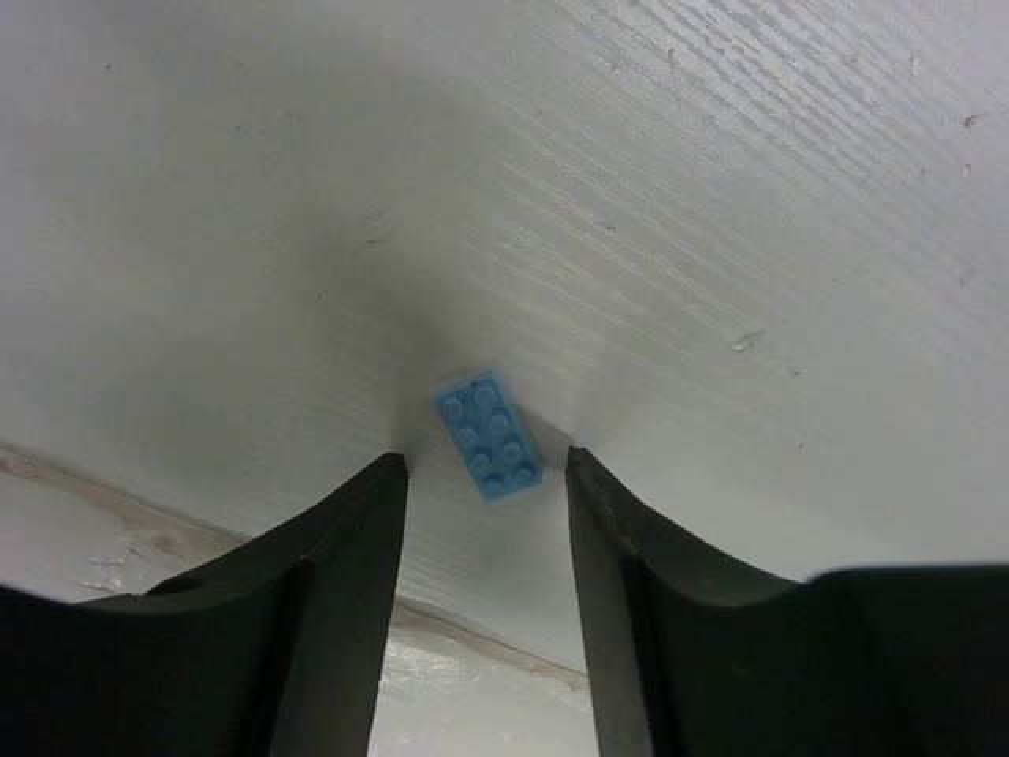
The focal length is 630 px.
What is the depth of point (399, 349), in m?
0.139
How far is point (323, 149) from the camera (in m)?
0.120
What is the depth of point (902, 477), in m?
0.161
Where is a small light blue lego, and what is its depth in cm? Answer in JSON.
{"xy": [498, 456], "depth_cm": 15.0}
